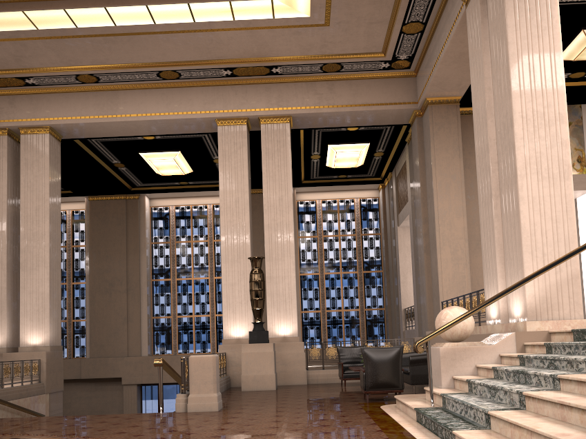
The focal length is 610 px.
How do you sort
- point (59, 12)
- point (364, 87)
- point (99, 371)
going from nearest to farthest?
point (59, 12) → point (364, 87) → point (99, 371)

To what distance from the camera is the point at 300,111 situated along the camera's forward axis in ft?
48.4

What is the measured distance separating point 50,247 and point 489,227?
10.2 metres

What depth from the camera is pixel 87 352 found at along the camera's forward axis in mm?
20542

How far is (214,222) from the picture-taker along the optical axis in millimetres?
21960

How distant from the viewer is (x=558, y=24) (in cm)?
827

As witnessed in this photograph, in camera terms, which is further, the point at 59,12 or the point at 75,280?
the point at 75,280

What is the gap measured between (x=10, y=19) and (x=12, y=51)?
134cm

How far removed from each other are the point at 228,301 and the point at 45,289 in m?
4.32

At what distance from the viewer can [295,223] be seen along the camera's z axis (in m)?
21.3

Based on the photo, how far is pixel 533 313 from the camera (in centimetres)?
751

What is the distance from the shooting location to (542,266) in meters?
7.63

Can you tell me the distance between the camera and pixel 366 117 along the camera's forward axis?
15177mm

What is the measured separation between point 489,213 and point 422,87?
5.83 metres

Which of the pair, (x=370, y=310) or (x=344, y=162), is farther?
(x=370, y=310)

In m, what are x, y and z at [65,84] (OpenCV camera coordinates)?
(-5.36, -3.16, 14.83)

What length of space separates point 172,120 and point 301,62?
3.34m

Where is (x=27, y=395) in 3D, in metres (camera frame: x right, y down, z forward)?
(-5.65, 3.74, 12.62)

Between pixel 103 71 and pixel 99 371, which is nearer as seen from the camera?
pixel 103 71

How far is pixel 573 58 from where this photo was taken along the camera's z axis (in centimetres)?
1242

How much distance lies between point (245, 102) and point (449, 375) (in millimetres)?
9334

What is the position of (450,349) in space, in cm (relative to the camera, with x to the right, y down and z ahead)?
(196, 162, 742)

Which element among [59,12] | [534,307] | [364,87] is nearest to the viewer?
[534,307]
